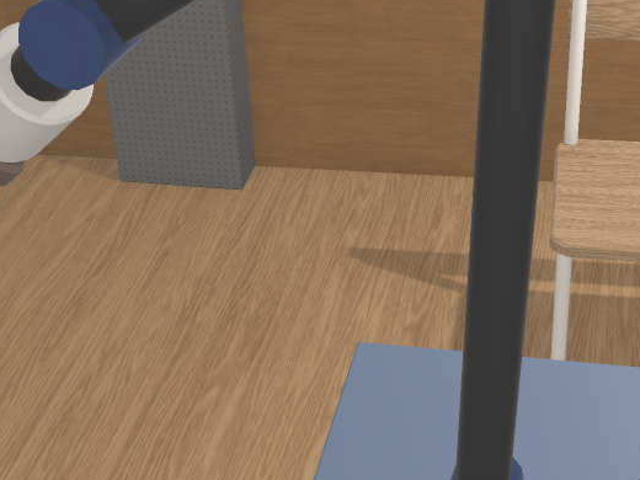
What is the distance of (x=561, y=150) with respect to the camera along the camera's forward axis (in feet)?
8.60

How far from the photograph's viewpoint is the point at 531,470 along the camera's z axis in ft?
3.94

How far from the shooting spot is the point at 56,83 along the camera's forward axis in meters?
0.78

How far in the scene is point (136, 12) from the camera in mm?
764

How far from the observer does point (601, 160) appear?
8.458ft

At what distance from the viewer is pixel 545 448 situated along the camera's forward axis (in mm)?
1224

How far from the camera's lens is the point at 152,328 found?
295.3 centimetres

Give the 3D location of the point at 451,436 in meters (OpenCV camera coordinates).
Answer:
(0.128, 0.192, 1.247)

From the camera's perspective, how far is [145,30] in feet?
2.56

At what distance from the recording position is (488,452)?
95.2cm
